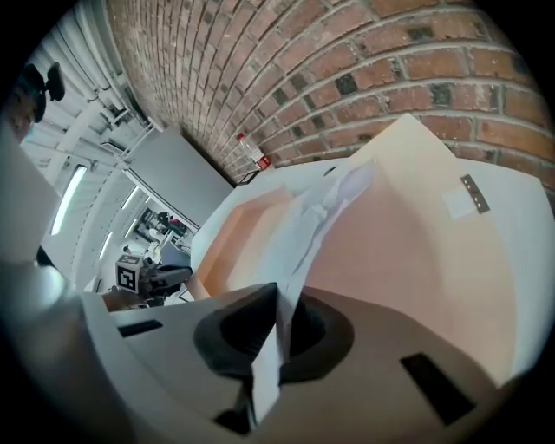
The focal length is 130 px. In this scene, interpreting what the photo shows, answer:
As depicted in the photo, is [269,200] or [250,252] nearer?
[250,252]

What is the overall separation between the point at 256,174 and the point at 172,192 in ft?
2.521

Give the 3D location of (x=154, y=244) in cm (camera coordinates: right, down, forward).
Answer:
(-198.0, 39.3, 166.3)

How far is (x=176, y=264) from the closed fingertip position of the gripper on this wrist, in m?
0.339

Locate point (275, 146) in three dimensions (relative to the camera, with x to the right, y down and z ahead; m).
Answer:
(-0.005, -0.301, 0.492)

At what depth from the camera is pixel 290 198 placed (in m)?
0.347

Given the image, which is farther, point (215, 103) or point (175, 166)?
point (175, 166)

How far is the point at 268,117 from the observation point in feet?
1.254

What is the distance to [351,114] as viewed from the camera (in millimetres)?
229

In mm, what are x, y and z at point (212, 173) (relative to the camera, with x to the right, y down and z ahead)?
(-578, -422, 1070)

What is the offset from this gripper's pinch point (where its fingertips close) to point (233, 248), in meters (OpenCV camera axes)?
(-0.114, 0.028, 0.251)

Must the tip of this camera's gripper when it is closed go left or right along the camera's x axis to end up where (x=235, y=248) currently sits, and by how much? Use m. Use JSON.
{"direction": "left", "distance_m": 0.108}

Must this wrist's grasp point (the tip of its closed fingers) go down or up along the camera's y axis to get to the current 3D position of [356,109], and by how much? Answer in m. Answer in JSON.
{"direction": "up", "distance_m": 0.297}

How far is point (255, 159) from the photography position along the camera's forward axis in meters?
0.554

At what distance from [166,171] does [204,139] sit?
414mm

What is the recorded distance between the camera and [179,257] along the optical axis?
48.44 inches

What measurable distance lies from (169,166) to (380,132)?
4.288ft

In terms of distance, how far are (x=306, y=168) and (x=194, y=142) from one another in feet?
3.925

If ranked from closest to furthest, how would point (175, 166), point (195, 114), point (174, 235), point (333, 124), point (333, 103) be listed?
point (333, 103)
point (333, 124)
point (195, 114)
point (175, 166)
point (174, 235)

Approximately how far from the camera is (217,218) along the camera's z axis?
710 mm

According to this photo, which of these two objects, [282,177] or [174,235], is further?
[174,235]

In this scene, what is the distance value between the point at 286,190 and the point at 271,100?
0.949 feet

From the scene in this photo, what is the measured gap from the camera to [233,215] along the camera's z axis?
40.9 centimetres

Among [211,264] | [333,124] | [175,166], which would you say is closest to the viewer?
[333,124]

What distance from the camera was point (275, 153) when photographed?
53.0 cm

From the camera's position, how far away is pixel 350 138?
28.1 cm

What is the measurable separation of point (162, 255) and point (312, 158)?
1798mm
